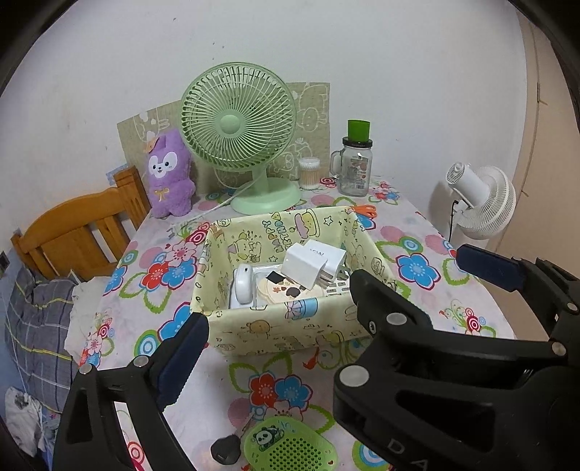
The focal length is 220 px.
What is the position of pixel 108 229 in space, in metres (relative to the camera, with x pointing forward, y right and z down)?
(0.553, -0.610, -0.081)

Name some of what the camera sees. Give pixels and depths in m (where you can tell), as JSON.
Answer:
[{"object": "white power strip", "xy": [335, 287]}, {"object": "yellow fabric basket", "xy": [275, 326], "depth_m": 0.190}, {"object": "panda", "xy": [290, 447]}, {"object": "purple plush toy", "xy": [168, 174], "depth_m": 0.450}, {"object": "green desk fan", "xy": [239, 126], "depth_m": 0.316}, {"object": "flowered tablecloth", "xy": [409, 261], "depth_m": 0.346}]

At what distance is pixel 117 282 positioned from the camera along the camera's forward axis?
0.342 meters

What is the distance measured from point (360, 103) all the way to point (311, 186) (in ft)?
0.946

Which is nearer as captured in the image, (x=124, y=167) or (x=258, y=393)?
(x=258, y=393)

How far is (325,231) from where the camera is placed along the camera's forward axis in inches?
12.39

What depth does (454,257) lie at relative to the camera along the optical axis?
0.344 metres

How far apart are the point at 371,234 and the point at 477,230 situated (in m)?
0.485

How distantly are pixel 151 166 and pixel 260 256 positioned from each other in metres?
0.397

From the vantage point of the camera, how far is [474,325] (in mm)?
236

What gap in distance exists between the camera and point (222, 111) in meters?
0.296

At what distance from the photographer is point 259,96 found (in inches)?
11.30

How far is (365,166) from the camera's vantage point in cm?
47.0

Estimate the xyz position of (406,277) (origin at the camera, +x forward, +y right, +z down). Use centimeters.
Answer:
(31.9, 18.0, 3.9)

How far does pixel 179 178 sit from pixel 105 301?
0.329 metres

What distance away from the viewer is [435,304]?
275 mm

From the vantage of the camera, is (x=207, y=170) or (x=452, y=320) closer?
(x=452, y=320)
